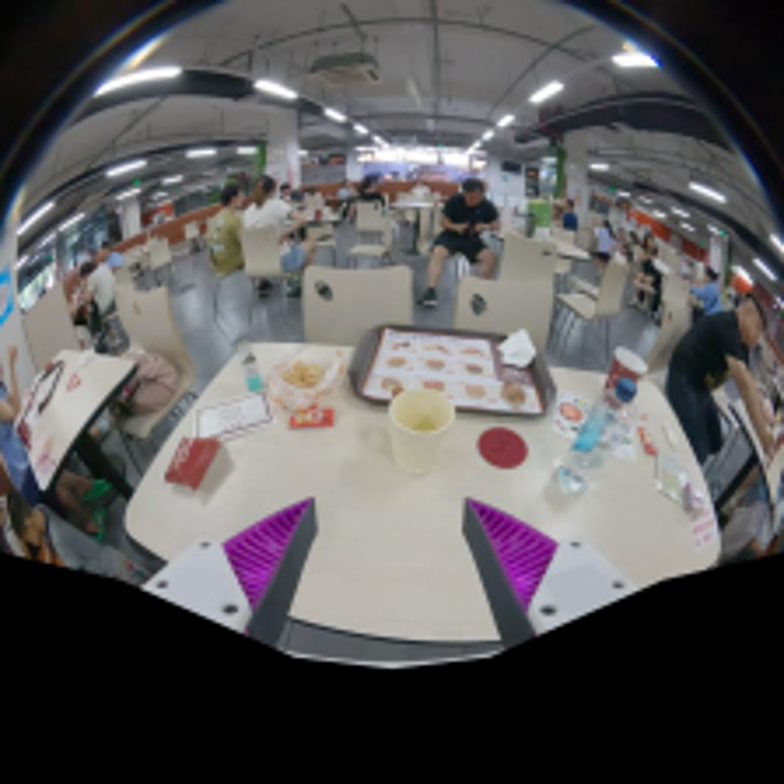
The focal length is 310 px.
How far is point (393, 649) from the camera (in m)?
0.821
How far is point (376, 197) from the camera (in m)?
3.122
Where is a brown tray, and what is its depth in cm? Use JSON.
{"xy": [362, 362], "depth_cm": 64.4}
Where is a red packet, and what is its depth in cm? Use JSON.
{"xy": [190, 460], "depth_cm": 41.1}
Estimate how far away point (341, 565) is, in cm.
34.6
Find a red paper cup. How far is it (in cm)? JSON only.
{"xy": [628, 362], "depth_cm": 51.0}
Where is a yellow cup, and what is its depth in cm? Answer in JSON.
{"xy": [421, 421], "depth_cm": 48.4}
